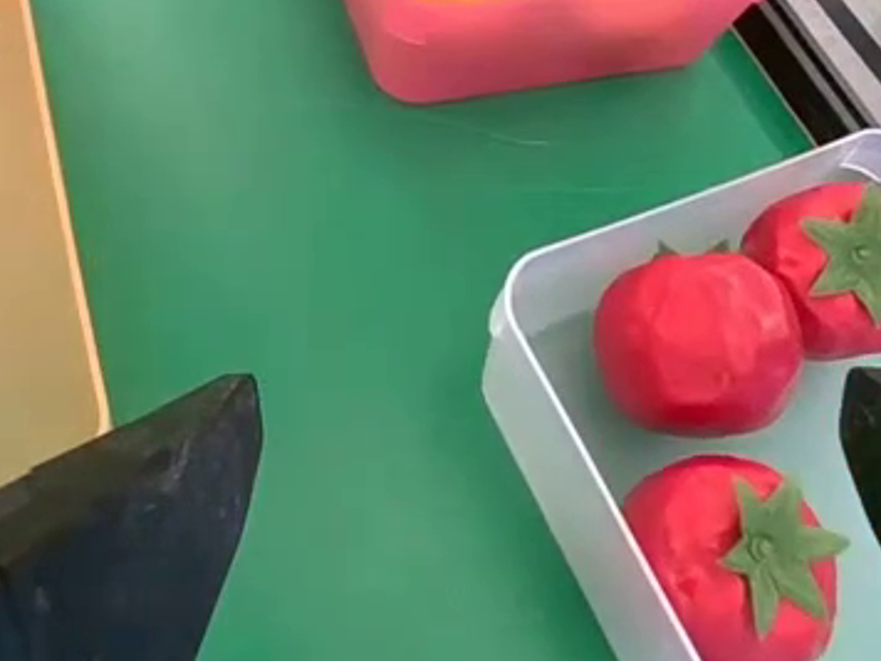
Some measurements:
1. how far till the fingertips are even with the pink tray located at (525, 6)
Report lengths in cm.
22.3 cm.
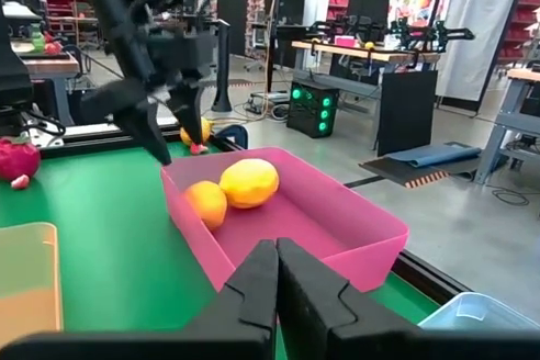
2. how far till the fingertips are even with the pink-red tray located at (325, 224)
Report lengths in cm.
31.0 cm.
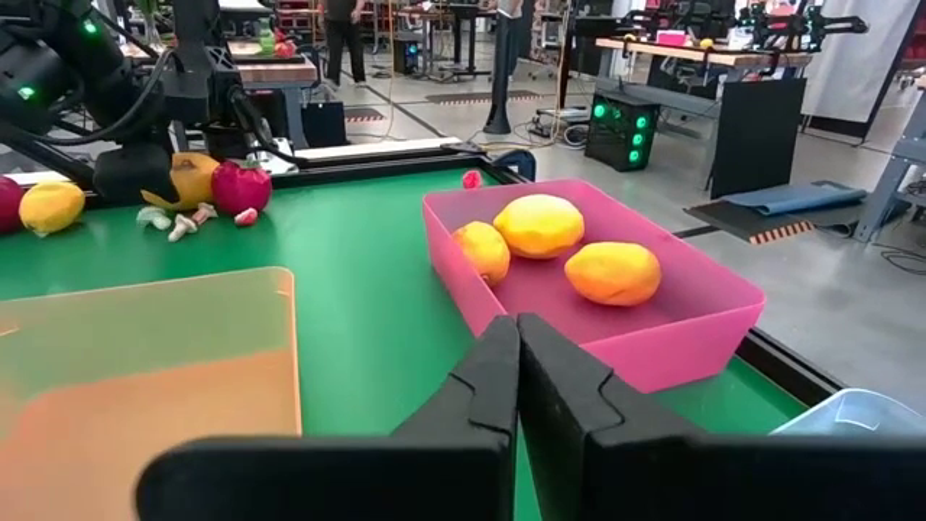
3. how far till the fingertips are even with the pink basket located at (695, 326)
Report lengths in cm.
16.5 cm.
